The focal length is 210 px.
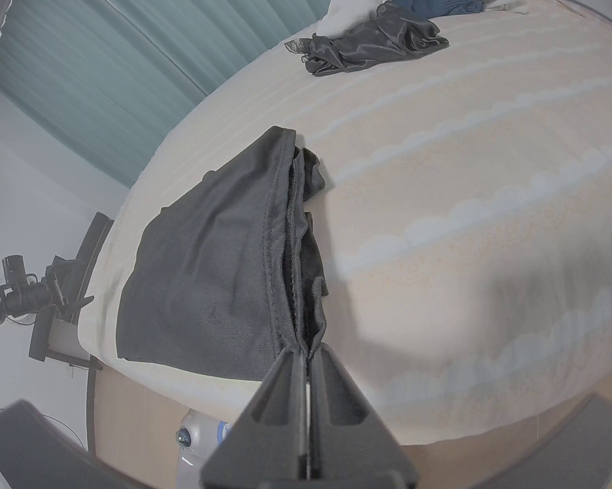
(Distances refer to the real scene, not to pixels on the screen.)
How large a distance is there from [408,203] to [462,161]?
0.050m

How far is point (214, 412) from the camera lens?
13.4 centimetres

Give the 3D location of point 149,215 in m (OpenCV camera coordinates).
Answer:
(-0.392, -0.072, 0.435)

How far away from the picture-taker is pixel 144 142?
60.50 inches

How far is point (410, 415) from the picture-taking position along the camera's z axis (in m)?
0.075

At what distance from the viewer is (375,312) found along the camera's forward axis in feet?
0.342

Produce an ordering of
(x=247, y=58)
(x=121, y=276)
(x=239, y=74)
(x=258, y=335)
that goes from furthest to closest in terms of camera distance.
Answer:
(x=247, y=58)
(x=239, y=74)
(x=121, y=276)
(x=258, y=335)

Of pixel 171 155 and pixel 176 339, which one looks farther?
pixel 171 155

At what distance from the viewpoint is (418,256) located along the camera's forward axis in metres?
0.105

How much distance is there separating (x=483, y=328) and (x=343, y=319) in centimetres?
7.1

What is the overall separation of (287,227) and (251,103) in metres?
0.406

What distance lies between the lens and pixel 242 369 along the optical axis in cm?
11.4

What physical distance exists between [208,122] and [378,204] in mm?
636

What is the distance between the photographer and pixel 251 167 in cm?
18.5

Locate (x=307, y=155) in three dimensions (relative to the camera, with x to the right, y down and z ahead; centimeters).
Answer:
(0.1, -7.9, 17.3)

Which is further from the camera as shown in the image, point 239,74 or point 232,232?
point 239,74

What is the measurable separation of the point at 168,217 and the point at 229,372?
216mm

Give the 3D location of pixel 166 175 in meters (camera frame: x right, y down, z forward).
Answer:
(-0.416, -0.205, 0.522)

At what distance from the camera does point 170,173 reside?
0.497m

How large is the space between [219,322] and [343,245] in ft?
0.323

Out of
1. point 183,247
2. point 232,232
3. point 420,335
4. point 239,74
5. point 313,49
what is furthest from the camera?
point 239,74

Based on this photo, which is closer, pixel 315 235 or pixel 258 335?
pixel 258 335

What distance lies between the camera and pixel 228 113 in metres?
0.458
